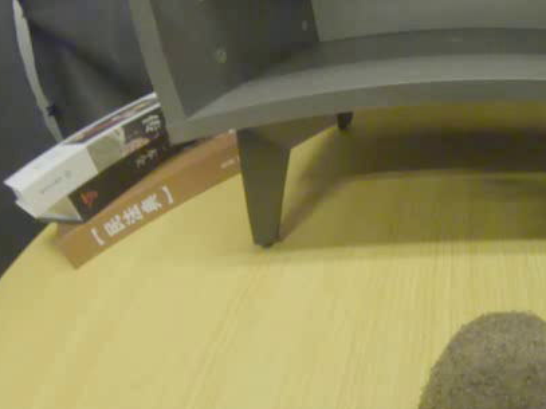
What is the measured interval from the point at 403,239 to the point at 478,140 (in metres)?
0.203

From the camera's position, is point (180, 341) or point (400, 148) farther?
point (400, 148)

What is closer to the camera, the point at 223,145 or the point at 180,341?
the point at 180,341

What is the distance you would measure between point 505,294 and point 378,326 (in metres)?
0.078

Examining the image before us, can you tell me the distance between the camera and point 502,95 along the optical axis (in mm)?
207

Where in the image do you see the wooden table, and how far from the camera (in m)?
[138, 404], 0.218 m

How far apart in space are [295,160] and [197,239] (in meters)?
0.158

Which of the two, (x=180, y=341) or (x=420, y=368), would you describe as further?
(x=180, y=341)

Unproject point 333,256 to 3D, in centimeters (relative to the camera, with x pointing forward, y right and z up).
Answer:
(30.1, 4.3, -4.2)

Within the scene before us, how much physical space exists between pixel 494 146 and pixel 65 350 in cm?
44.4

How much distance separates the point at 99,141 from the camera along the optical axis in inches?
16.45

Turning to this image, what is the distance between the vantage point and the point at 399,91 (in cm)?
22.8

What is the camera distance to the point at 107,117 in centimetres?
54.0

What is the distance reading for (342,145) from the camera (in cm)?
48.3

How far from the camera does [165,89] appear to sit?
0.266 metres

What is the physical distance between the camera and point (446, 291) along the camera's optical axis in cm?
23.4

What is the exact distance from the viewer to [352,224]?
334mm

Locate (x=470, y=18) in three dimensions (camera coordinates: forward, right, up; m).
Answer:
(0.418, 0.189, 0.261)
